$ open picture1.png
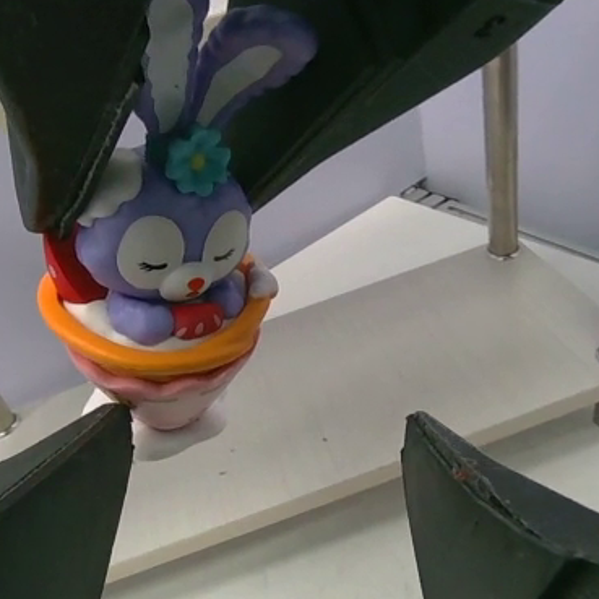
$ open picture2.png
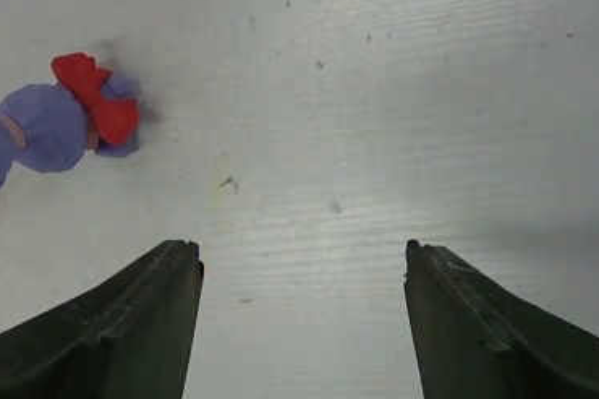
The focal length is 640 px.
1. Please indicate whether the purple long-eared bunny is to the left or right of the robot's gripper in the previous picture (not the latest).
left
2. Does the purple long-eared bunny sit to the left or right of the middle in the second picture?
left
